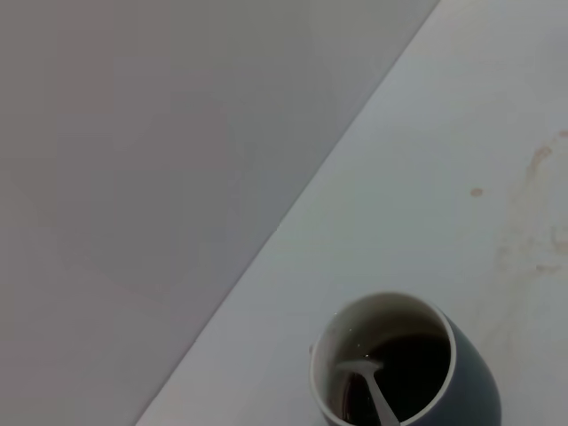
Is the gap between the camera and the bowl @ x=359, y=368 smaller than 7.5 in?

nope

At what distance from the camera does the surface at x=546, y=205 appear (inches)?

15.3 in

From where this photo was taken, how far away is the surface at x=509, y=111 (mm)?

466 mm

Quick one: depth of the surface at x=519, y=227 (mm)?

389 mm

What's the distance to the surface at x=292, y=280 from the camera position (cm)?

46.7 cm

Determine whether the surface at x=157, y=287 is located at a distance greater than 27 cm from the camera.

yep

